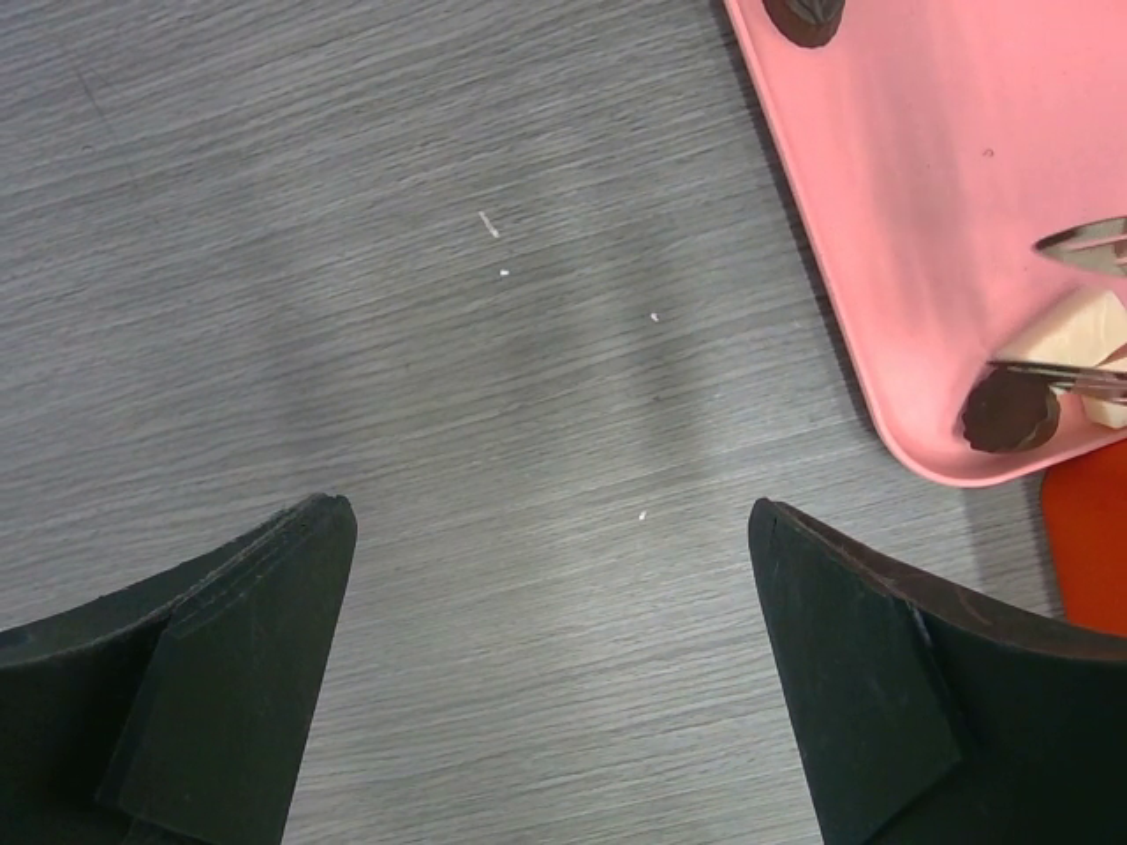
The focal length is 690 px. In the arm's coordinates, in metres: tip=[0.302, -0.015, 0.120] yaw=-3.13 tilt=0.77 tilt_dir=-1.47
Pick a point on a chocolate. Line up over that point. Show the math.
Chocolate: pixel (1011, 412)
Going straight down, the gripper lands at: (577, 445)
Gap right in the image ≈ 0.144 m
Gap up in the image ≈ 0.015 m
Image right, in the arm's axes = (cos(yaw), sin(yaw)) = (cos(-3.13), sin(-3.13)) = (-1.000, -0.012)
Image up, in the arm's axes = (-sin(yaw), cos(yaw)) = (0.012, -1.000)
Move = gap right × image right + gap up × image up = 0.144 × (-1.000, -0.012) + 0.015 × (0.012, -1.000) = (-0.144, -0.017) m
Goal = tip + move = (0.302, -0.015) + (-0.144, -0.017) = (0.158, -0.032) m
Distance to move = √((-0.144)² + (-0.017)²) = 0.145 m
Already lined up (within 0.02 m)? 0.145 ≥ 0.02, so no
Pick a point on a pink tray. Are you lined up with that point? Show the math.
Pink tray: pixel (953, 132)
Going straight down, the gripper lands at: (577, 445)
Gap right in the image ≈ 0.125 m
Gap up in the image ≈ 0.108 m
Image right, in the arm's axes = (cos(yaw), sin(yaw)) = (cos(-3.13), sin(-3.13)) = (-1.000, -0.012)
Image up, in the arm's axes = (-sin(yaw), cos(yaw)) = (0.012, -1.000)
Move = gap right × image right + gap up × image up = 0.125 × (-1.000, -0.012) + 0.108 × (0.012, -1.000) = (-0.124, -0.110) m
Goal = tip + move = (0.302, -0.015) + (-0.124, -0.110) = (0.178, -0.125) m
Distance to move = √((-0.124)² + (-0.110)²) = 0.166 m
Lined up (within 0.02 m)? 0.166 ≥ 0.02, so no
